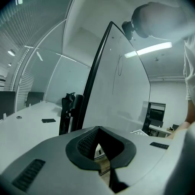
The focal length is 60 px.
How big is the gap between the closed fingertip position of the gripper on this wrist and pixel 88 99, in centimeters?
9.2

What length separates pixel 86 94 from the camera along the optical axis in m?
0.173

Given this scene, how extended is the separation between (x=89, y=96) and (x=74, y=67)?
2.101 meters

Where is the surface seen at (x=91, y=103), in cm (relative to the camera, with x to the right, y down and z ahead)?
(-1.8, 1.8, 18.8)

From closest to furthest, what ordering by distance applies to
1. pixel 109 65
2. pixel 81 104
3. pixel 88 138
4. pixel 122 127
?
pixel 88 138, pixel 81 104, pixel 109 65, pixel 122 127

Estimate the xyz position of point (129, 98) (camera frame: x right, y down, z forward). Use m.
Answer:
(0.205, 0.009, 0.343)

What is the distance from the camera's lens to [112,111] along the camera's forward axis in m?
0.253

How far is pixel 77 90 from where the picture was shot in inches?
76.80

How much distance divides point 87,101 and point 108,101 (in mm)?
95

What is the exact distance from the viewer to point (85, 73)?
204.4 centimetres

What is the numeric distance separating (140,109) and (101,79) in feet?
1.909

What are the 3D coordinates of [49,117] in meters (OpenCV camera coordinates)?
(-0.686, 0.278, 0.659)

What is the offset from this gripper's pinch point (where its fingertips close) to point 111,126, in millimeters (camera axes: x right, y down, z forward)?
(55, 86, 147)

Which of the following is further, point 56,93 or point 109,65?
point 56,93

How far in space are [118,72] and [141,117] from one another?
0.687 metres

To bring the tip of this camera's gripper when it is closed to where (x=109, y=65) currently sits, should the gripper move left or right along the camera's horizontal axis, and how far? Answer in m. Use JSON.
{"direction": "right", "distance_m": 0.038}

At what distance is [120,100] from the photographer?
28.1cm

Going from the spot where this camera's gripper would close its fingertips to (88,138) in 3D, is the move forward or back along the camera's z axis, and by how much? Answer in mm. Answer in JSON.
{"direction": "back", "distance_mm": 35}

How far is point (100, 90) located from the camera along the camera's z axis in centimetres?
20.5

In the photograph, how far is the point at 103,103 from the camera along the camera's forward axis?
8.62 inches

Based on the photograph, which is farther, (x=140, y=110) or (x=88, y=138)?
(x=140, y=110)

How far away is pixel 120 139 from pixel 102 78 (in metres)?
0.191

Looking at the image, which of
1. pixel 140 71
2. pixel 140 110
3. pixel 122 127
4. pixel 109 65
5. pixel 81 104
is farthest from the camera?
pixel 140 110

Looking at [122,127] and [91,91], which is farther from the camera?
[122,127]

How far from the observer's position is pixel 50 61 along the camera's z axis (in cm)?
139.9

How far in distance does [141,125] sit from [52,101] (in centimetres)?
231.0

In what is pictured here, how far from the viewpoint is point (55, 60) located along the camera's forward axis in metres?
1.490
